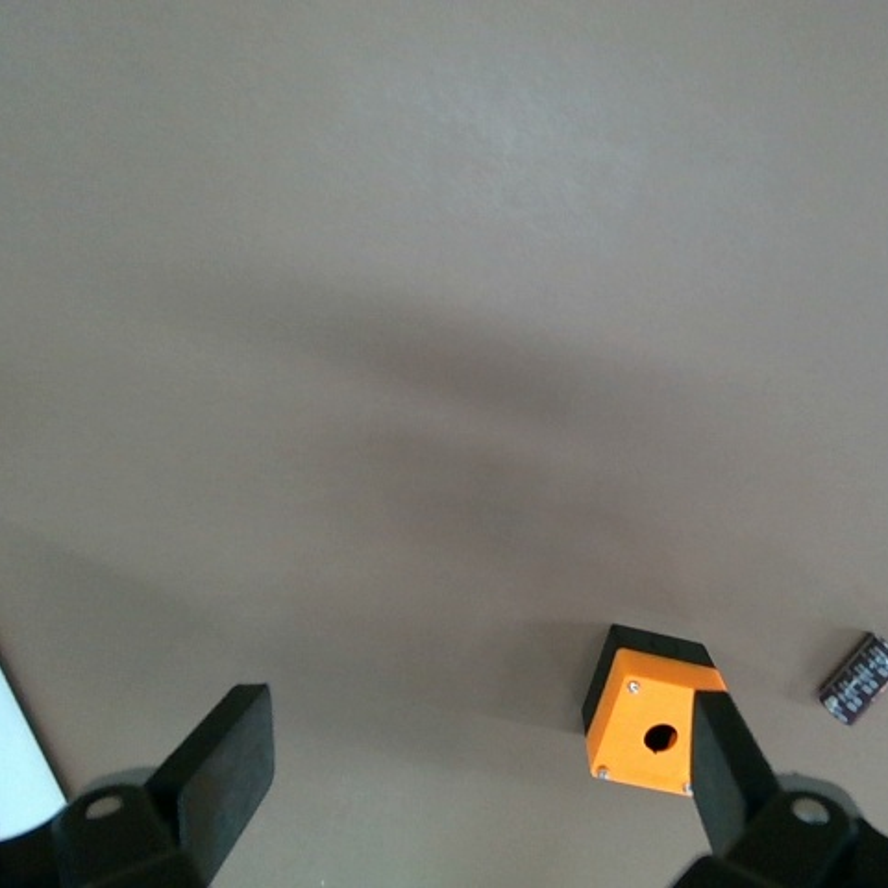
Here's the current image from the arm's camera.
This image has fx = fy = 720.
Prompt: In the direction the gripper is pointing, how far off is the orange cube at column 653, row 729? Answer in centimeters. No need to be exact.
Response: About 28 cm, forward only.

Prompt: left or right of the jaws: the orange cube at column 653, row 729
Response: That's right.

